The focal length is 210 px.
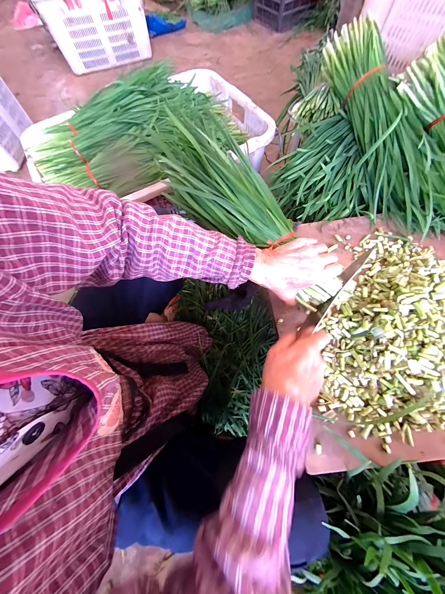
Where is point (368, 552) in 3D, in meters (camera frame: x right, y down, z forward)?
(0.172, 0.301, 0.244)

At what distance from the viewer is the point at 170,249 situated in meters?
0.282

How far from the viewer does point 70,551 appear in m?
0.171

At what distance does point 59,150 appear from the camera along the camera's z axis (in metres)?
0.559

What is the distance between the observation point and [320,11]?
1660 millimetres

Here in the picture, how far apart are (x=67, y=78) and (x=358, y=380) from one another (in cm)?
243.4

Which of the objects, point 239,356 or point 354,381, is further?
point 239,356

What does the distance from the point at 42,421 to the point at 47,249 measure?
153 millimetres

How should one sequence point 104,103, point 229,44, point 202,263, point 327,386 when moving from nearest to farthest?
point 202,263
point 327,386
point 104,103
point 229,44

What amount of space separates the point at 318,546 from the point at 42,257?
467mm

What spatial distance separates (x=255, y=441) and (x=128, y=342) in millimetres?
338

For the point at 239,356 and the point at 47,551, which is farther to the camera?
the point at 239,356

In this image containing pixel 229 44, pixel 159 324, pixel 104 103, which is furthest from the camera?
pixel 229 44

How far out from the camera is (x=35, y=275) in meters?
0.205

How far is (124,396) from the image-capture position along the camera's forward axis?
34.3cm

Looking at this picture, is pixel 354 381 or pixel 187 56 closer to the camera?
pixel 354 381

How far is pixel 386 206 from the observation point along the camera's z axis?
1.469 ft

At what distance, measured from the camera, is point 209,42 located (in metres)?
1.704

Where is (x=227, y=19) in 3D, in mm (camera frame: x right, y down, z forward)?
(47, -2393, 1790)

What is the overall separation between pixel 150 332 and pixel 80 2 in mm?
2187

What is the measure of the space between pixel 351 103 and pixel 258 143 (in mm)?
228

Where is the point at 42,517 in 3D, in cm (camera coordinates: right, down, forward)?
(-13.1, 16.0, 15.1)

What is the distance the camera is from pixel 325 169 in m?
0.457
